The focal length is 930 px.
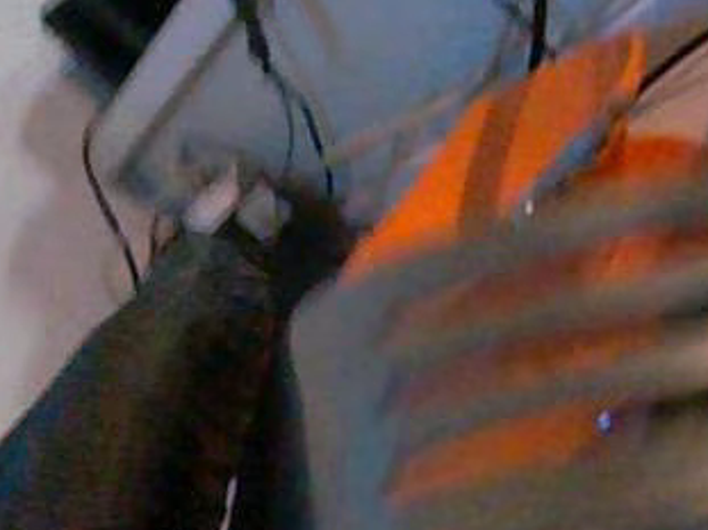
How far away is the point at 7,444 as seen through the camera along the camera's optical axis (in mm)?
67

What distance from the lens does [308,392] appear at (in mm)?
81

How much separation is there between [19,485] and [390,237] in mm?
418

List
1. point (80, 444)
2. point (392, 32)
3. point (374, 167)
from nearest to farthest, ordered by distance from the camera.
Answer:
point (80, 444) < point (392, 32) < point (374, 167)

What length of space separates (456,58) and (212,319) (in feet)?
1.624

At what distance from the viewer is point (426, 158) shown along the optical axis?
0.633m

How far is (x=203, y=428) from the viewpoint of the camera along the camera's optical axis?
0.241 feet

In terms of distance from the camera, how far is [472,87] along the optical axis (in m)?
0.562

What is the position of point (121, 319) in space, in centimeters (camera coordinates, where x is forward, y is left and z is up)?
(8.0, 2.0, -0.5)

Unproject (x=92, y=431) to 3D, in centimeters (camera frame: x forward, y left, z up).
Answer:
(6.7, 1.9, -1.2)

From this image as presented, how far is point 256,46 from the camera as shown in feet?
1.883

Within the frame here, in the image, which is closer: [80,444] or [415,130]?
[80,444]

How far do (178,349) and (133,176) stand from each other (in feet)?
2.716

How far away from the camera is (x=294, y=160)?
0.731m

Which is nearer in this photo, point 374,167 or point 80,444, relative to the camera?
point 80,444

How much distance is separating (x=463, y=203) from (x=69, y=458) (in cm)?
41.8

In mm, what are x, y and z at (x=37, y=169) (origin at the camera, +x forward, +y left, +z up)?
(855, 292, 89)

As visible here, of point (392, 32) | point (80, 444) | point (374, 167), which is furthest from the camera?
point (374, 167)

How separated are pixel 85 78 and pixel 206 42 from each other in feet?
0.934

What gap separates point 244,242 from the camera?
27.50 inches

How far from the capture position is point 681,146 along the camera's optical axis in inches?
14.82
